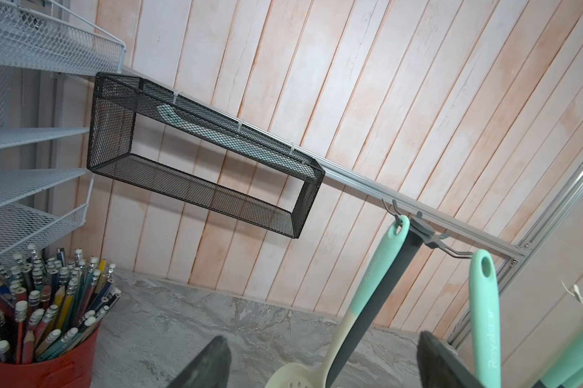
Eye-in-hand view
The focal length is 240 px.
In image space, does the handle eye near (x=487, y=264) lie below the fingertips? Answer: Nope.
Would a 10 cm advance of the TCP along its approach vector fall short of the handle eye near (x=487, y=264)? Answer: Nope
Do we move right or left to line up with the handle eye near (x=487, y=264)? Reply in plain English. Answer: The lateral correction needed for the handle eye near (x=487, y=264) is to the right.
